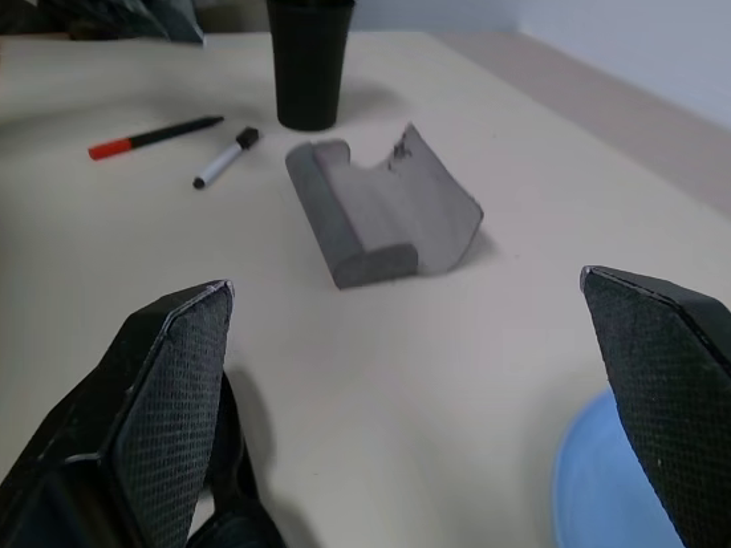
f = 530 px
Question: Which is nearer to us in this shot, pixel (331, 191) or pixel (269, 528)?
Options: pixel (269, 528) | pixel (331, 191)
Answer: pixel (269, 528)

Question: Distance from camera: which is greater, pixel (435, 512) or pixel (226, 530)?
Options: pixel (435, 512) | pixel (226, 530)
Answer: pixel (435, 512)

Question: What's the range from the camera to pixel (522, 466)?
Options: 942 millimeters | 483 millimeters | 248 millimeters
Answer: 248 millimeters

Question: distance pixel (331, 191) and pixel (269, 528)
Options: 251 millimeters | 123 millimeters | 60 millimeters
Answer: 251 millimeters

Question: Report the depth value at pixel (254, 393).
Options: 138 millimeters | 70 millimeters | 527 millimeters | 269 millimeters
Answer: 269 millimeters

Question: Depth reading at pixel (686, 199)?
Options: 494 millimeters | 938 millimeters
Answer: 494 millimeters

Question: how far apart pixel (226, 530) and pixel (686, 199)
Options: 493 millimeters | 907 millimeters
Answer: 493 millimeters

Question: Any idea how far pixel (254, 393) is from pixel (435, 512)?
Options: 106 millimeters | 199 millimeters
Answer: 106 millimeters

